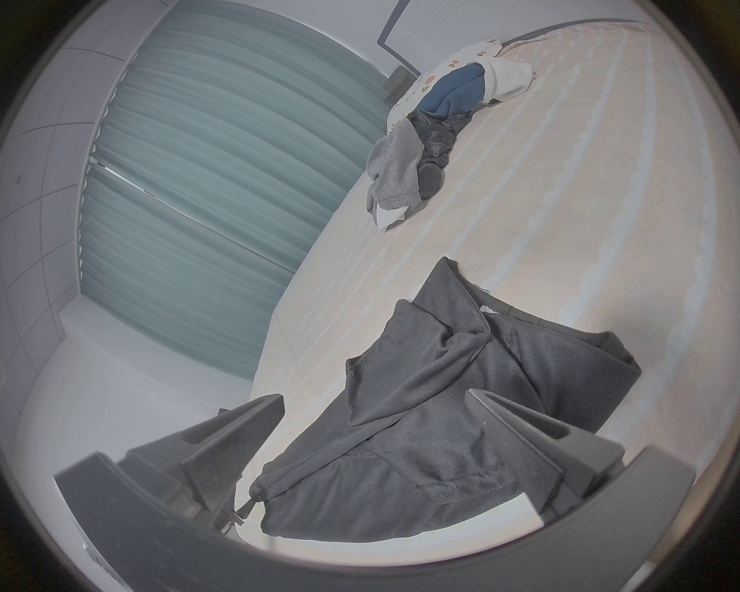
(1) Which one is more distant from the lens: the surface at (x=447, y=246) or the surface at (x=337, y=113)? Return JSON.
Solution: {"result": "surface at (x=337, y=113)"}
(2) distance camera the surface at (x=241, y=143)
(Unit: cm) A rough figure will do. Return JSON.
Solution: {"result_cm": 103}
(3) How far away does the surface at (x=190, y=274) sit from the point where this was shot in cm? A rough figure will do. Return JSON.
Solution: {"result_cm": 139}
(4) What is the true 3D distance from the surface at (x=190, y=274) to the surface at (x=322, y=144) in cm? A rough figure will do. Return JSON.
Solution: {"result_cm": 154}
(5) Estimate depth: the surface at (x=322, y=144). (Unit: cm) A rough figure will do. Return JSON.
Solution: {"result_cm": 119}
